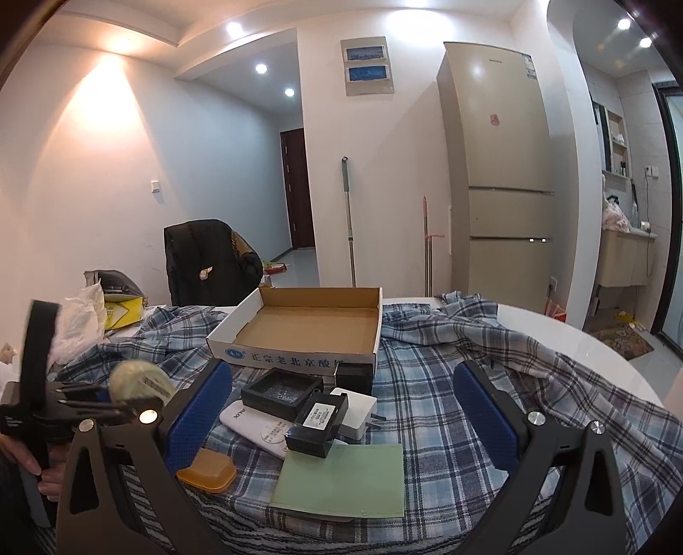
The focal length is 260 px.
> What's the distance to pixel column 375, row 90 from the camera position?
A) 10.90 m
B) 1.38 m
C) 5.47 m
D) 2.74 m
B
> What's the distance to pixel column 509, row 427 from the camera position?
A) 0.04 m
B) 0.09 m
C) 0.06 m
C
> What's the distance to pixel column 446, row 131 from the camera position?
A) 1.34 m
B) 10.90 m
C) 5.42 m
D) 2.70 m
A
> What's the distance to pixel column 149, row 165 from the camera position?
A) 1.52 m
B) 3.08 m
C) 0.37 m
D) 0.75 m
A
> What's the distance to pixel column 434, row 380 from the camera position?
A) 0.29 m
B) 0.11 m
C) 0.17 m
A
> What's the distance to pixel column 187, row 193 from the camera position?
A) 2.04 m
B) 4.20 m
A
